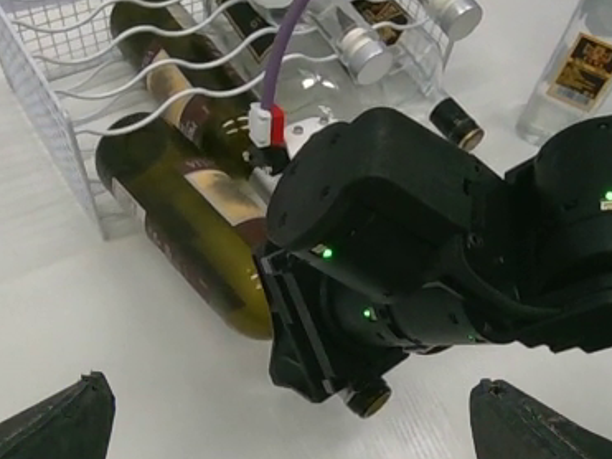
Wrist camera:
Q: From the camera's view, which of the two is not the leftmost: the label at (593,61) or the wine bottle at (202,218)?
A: The label
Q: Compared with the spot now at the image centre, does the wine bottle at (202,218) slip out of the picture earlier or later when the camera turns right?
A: Earlier
